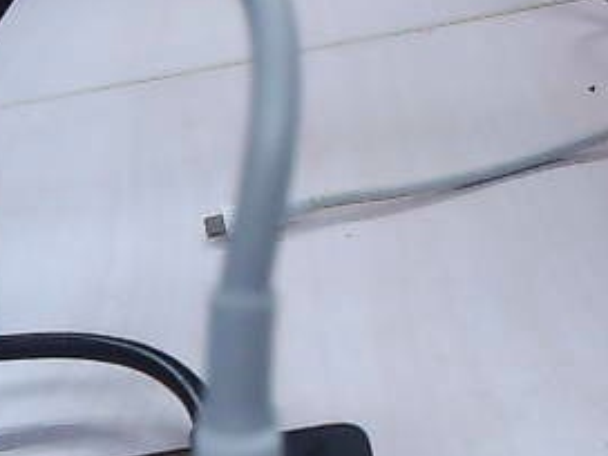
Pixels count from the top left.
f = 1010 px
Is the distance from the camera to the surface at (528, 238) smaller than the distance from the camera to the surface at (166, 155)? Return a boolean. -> True
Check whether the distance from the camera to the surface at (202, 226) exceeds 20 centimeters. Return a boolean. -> True
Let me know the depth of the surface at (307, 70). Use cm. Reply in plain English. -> The depth is 45 centimeters.
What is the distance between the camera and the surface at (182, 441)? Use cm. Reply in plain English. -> 26 centimeters or so.
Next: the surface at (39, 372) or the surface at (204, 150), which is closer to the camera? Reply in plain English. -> The surface at (39, 372) is in front.
